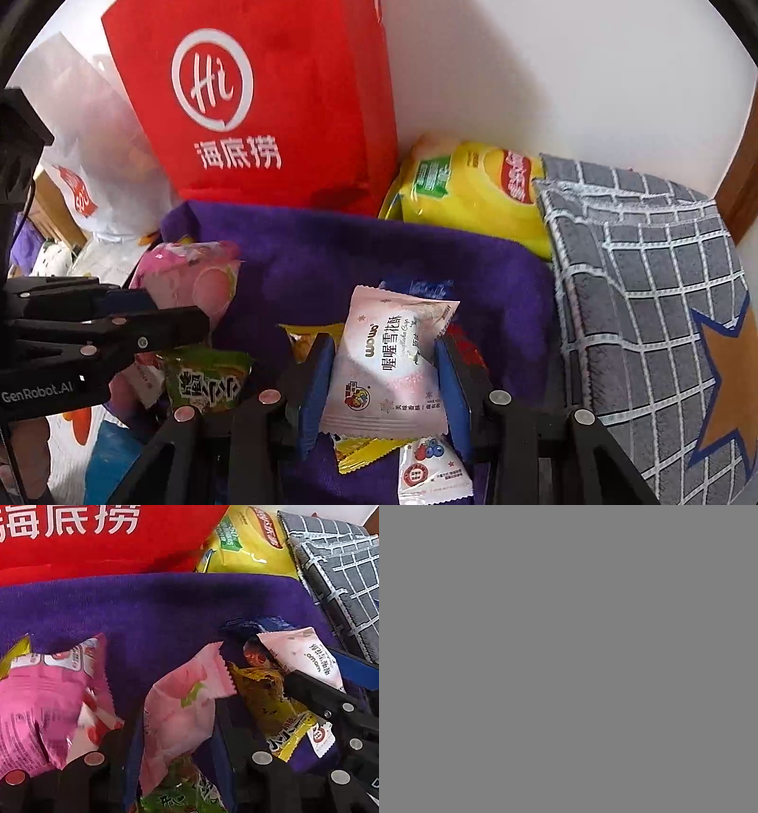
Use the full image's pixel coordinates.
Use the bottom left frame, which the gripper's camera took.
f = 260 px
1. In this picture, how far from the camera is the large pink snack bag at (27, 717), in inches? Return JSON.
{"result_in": 3.9}
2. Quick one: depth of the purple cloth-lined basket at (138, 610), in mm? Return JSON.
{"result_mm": 210}
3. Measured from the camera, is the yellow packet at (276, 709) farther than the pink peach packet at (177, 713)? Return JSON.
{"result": true}
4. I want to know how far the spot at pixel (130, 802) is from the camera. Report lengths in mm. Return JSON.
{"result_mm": 71}
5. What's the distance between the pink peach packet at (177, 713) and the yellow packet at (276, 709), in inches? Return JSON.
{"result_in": 3.2}
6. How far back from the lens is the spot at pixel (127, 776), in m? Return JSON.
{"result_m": 0.074}
